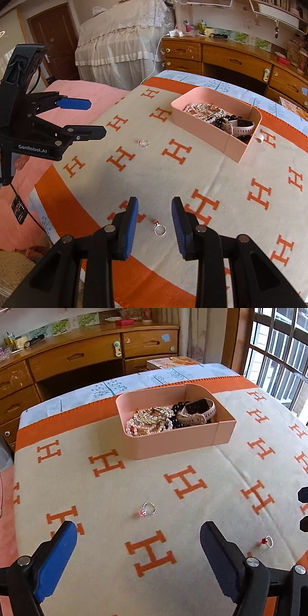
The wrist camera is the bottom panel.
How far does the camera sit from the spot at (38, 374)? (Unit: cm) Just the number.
73.9

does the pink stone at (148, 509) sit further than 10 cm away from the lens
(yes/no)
yes

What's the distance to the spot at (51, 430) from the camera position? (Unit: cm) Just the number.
32.6

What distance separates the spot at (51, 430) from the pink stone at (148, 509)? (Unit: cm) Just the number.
25.5

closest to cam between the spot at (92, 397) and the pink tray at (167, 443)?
pink tray at (167, 443)

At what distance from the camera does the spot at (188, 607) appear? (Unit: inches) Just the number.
5.9

